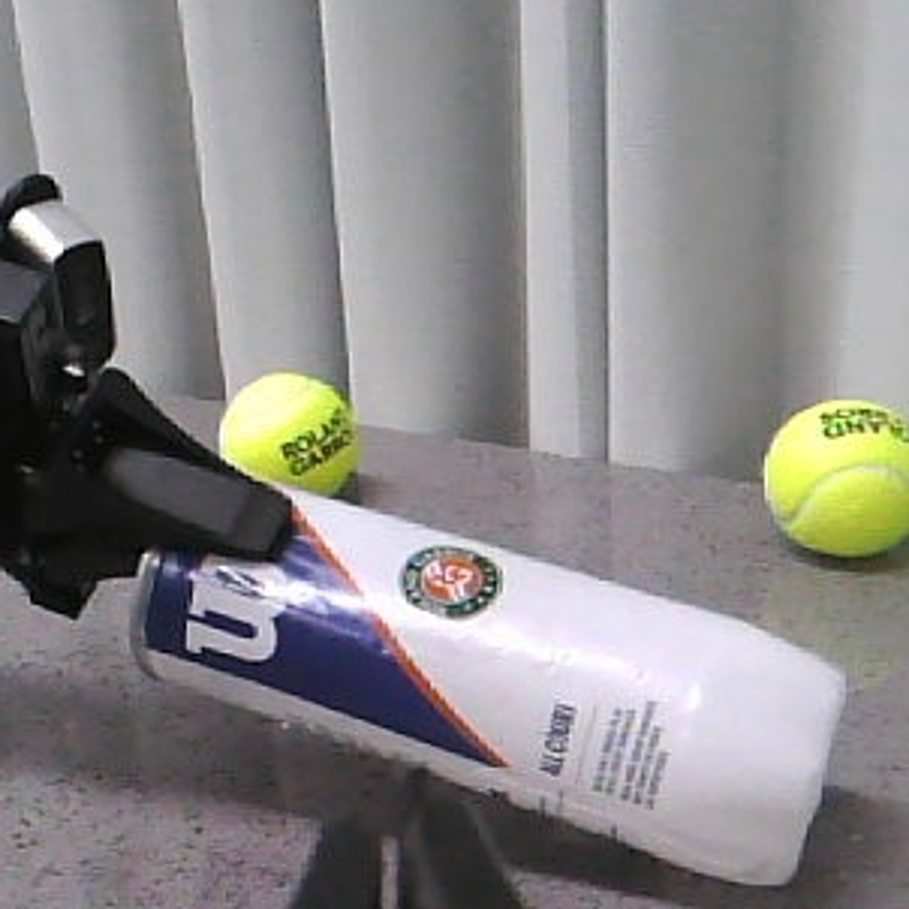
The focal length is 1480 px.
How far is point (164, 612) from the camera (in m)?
0.435
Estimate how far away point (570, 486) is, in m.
0.739
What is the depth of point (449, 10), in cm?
71.5
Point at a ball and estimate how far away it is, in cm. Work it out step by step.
Position in the image: (847, 468)
Edges: (848, 401), (848, 555)
Size in pixels = 555 - 401 = 154 px
Actual size ≈ 6.3 cm
Depth = focal length * actual size / size in pixels = 1480 * 6.3 / 154 = 60.5 cm
